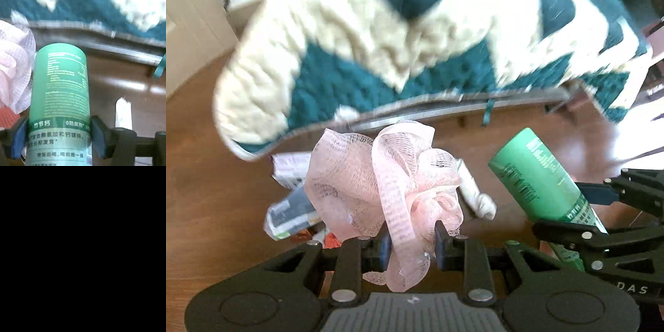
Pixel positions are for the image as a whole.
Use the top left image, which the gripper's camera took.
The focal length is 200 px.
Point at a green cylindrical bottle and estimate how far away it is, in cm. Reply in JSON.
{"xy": [59, 94], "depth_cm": 12.7}
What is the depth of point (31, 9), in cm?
29.2
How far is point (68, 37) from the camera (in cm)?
42.2
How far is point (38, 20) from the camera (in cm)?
31.4
